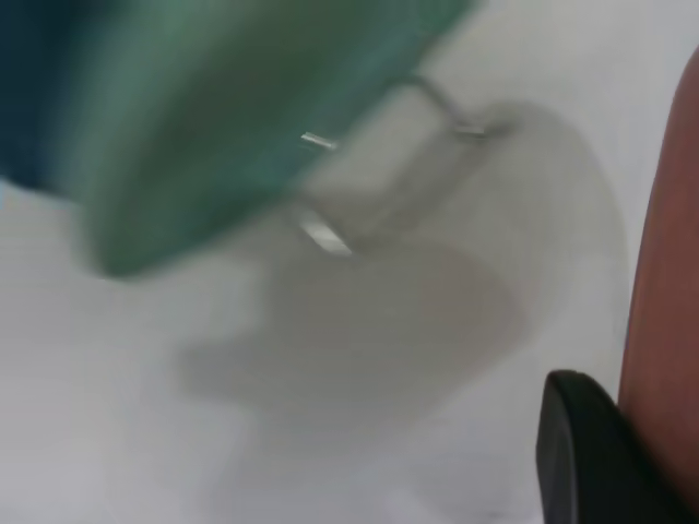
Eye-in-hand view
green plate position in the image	(x=240, y=131)
